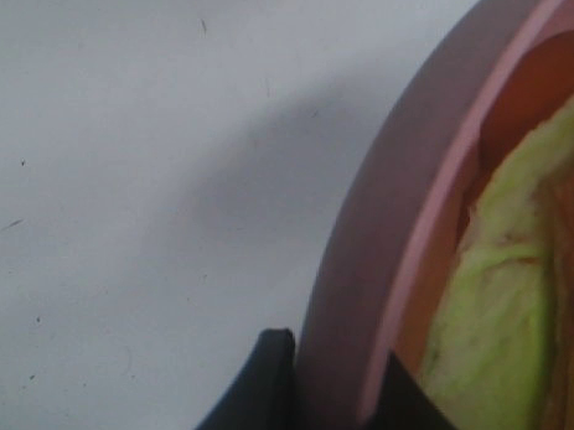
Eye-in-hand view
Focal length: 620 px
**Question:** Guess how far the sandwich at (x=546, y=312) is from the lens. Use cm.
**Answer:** That's 12.2 cm.

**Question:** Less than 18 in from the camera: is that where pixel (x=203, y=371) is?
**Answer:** Yes

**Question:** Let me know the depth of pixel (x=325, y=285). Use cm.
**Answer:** I'd estimate 9.7 cm.

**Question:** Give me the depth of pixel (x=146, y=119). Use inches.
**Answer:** It's 11.0 in away.

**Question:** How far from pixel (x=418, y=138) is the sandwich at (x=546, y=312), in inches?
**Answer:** roughly 2.1 in

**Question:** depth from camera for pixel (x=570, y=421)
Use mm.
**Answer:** Depth: 119 mm.

